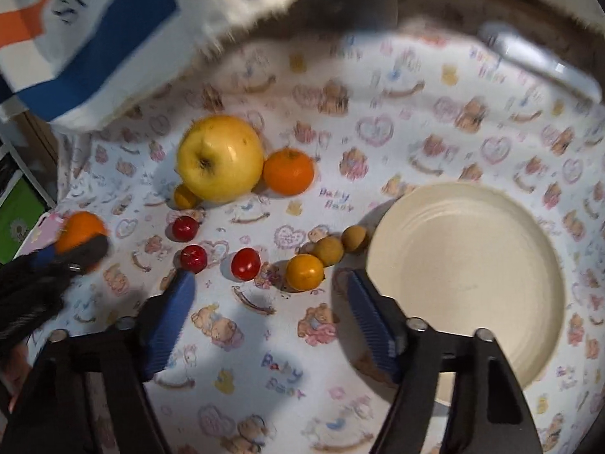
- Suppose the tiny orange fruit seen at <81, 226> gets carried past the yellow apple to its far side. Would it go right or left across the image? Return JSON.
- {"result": "right"}
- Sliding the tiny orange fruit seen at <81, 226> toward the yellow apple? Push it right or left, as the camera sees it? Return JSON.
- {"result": "right"}
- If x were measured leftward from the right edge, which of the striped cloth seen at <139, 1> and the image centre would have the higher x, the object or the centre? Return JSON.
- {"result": "the object"}
